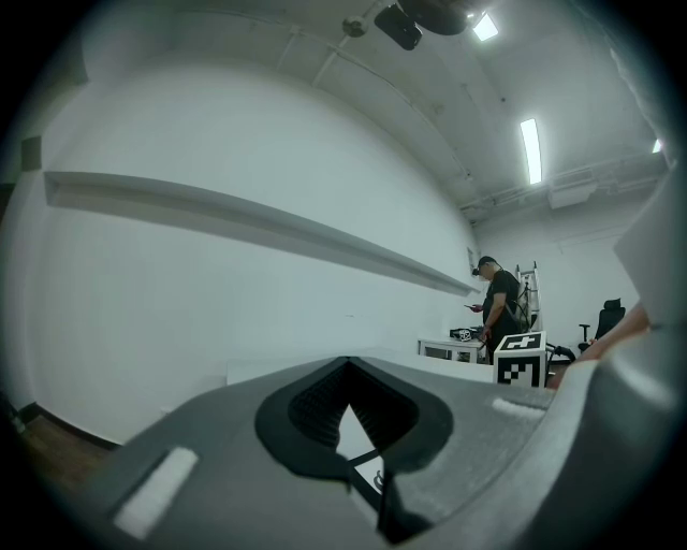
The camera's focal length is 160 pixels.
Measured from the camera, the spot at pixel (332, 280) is 99 cm away.
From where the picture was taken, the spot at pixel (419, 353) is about 144 cm away.
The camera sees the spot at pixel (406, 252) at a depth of 127 cm.
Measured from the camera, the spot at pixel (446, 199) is 224 cm away.
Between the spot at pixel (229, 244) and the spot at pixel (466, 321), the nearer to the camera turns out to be the spot at pixel (229, 244).
